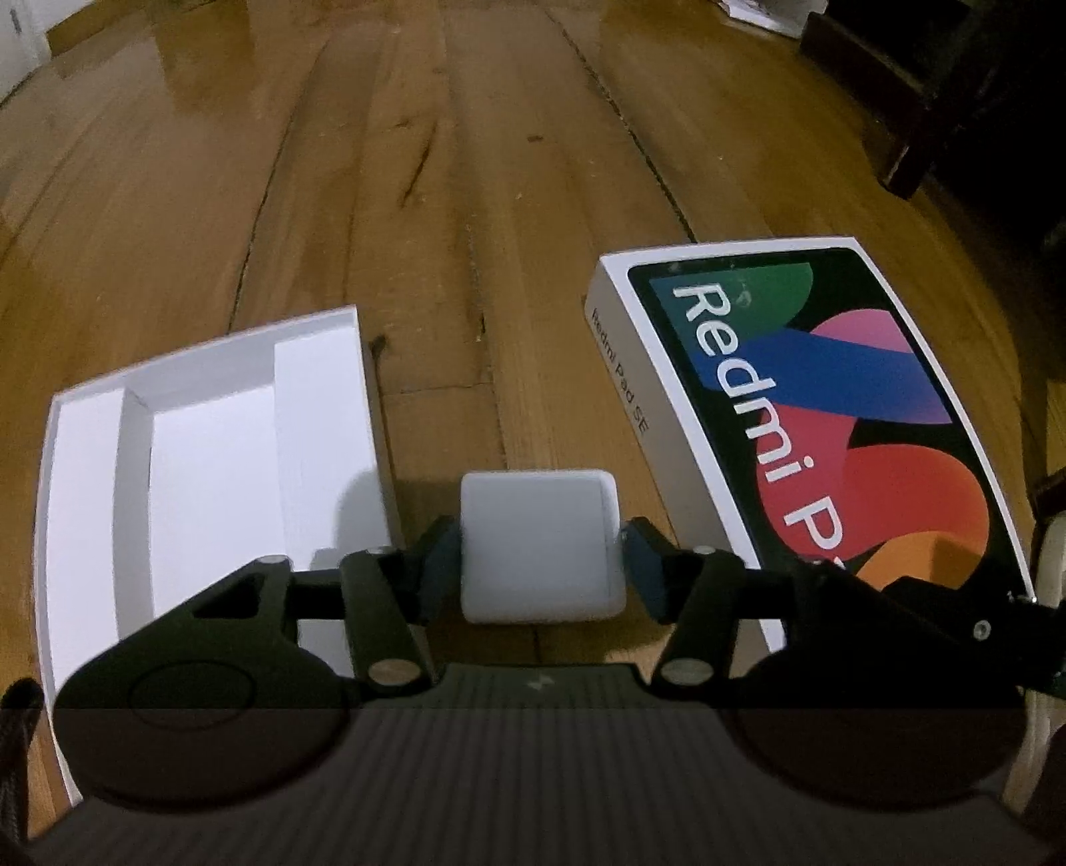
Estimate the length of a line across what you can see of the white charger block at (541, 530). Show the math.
Real size ≈ 4.8 cm
Endpoints: (540, 471), (543, 622)
Apparent size = √((543 − 540)² + (622 − 471)²) = 151 px
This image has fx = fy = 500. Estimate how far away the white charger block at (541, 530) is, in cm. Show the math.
Distance = focal length × real size / apparent size = 500 × 4.8 / 151 = 15.9 cm
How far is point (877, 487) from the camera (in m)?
0.169
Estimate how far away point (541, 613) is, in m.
0.142
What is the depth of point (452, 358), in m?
0.221
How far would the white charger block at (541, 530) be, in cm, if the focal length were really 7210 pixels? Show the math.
Distance = focal length × real size / apparent size = 7210 × 4.8 / 151 = 229.2 cm
